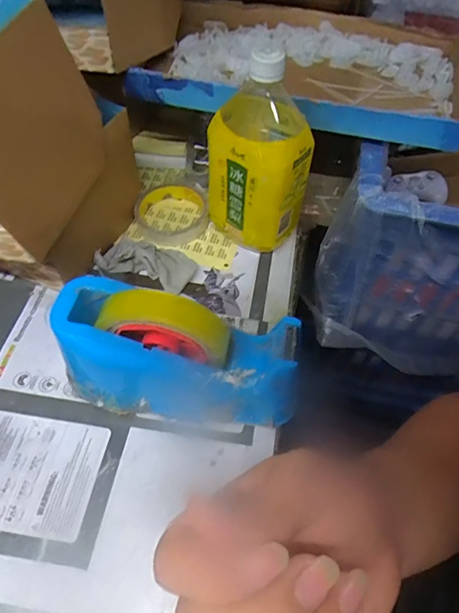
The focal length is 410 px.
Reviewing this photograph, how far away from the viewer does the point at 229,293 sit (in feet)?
1.495

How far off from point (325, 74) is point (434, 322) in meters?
0.346

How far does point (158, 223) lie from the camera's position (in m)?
0.514

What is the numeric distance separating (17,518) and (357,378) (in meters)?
0.563

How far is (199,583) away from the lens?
0.131 metres

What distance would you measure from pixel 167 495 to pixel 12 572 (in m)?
0.120

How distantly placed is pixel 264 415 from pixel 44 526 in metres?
0.192

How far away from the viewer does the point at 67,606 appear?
29.5 cm

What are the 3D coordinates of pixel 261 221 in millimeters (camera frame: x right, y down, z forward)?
(34, -90, 438)

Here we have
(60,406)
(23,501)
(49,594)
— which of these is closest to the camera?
(49,594)

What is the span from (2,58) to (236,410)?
1.055ft

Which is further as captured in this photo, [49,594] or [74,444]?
[74,444]

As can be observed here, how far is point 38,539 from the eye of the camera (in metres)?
0.315

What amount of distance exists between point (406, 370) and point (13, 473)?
0.509 metres

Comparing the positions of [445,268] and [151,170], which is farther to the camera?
[151,170]

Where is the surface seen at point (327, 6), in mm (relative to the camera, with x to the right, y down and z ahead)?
(124, -378, 522)

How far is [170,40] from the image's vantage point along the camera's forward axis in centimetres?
49.5

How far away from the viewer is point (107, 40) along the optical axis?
41.3cm

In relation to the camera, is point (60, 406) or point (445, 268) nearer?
point (60, 406)

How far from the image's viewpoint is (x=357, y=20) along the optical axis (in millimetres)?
519

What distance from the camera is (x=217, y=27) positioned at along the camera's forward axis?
53.7 centimetres

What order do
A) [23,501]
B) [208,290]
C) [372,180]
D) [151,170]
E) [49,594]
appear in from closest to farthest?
1. [49,594]
2. [23,501]
3. [372,180]
4. [208,290]
5. [151,170]

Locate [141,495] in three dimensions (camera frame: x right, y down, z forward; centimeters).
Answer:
(-7.2, 15.5, 33.7)
